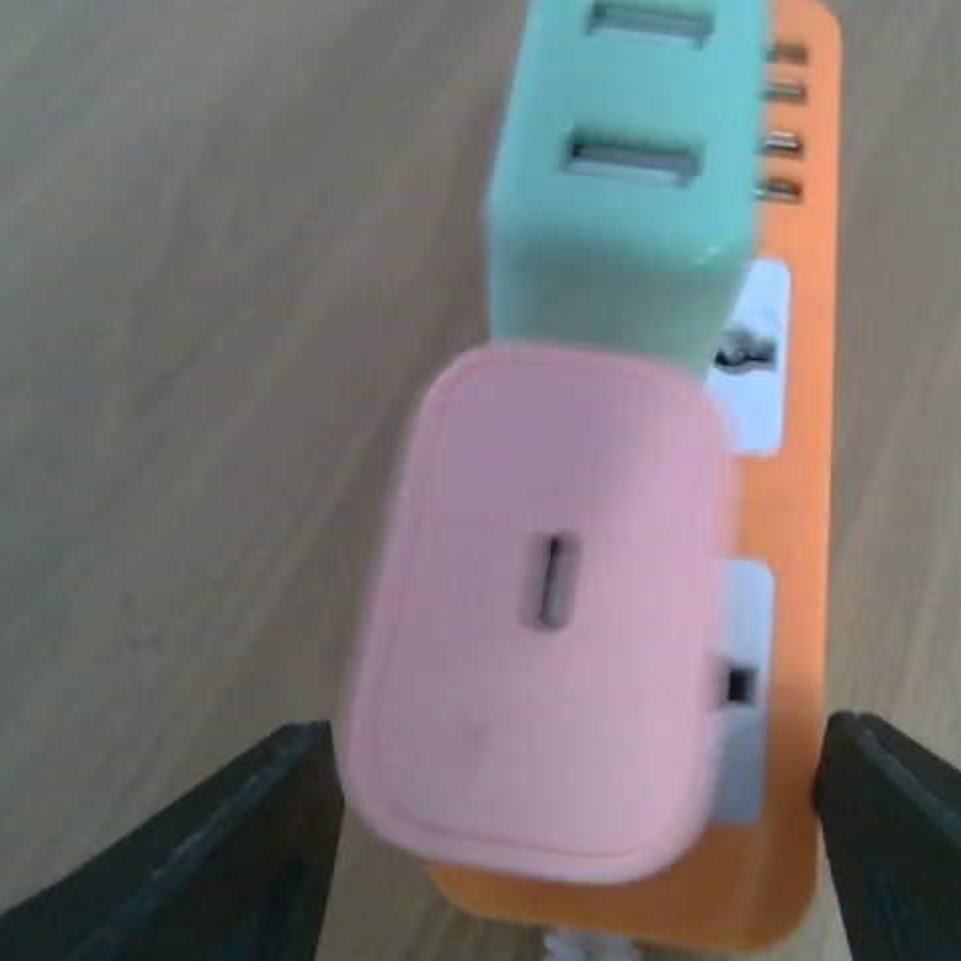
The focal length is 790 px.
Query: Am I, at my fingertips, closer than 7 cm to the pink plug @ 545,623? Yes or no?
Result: yes
